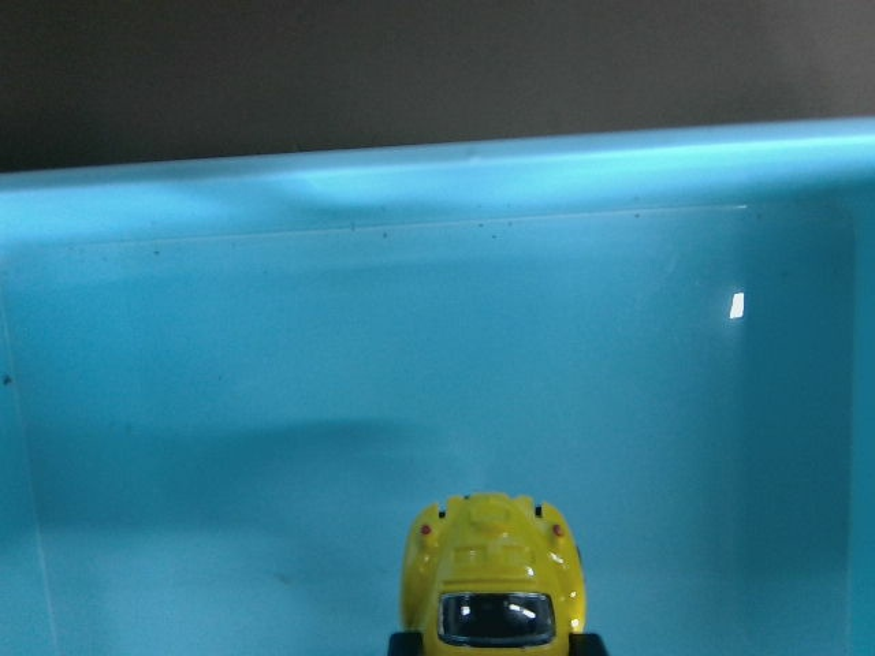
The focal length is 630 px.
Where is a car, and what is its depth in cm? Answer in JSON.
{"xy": [494, 570], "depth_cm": 13.0}
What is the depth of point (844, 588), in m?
0.213
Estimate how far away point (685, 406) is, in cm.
20.8
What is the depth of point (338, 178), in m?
0.166
